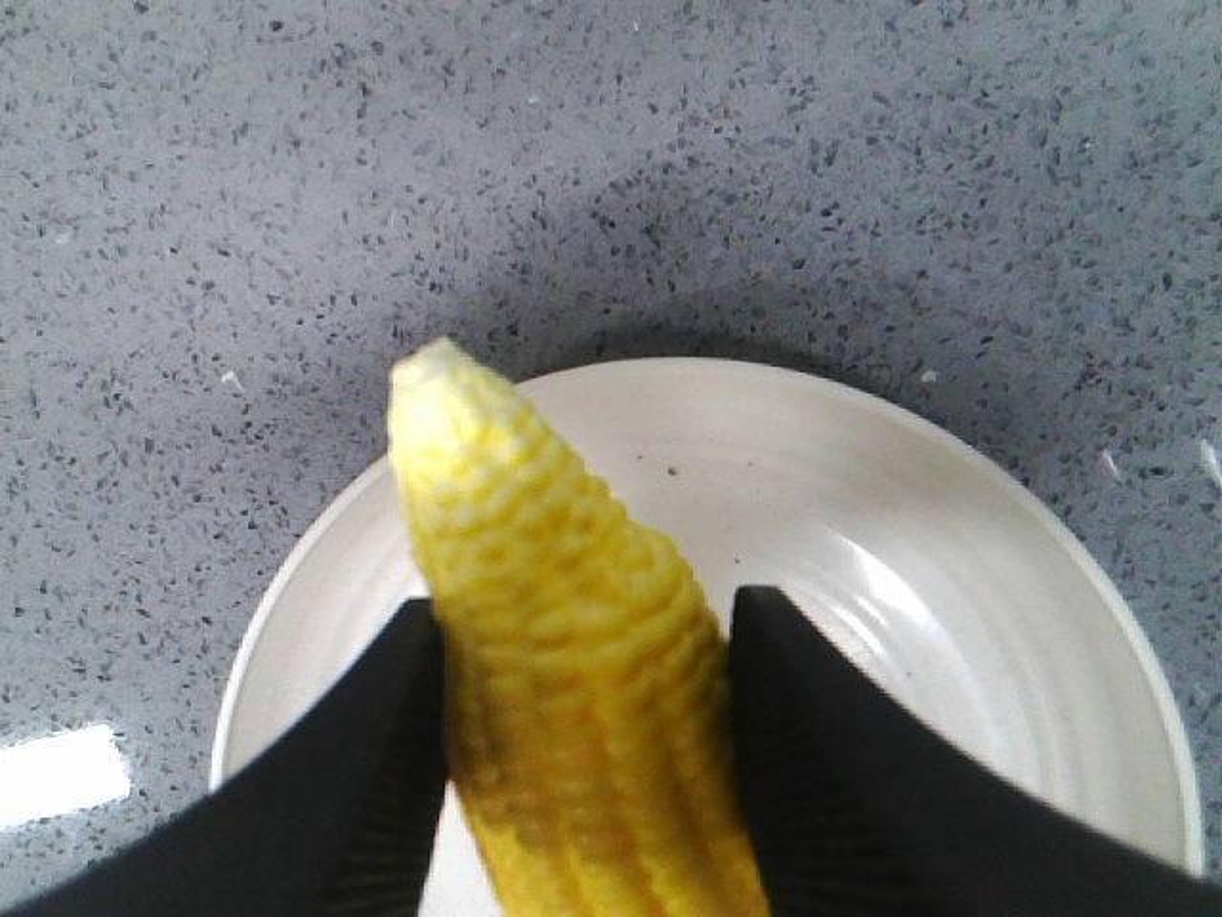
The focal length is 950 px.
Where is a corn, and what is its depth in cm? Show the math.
Position in the image: (587, 682)
Opposite edges: (448, 657), (707, 607)
Apparent span = sqrt((707 - 448)**2 + (657 - 607)**2) = 264 px
Physical span ~ 3.1 cm
Depth = focal length * physical span / apparent span = 950 * 3.1 / 264 = 11.2 cm
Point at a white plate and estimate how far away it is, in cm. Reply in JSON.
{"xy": [787, 478], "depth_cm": 19.7}
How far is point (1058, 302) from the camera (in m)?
0.202
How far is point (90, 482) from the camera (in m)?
0.230
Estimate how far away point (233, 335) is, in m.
0.223
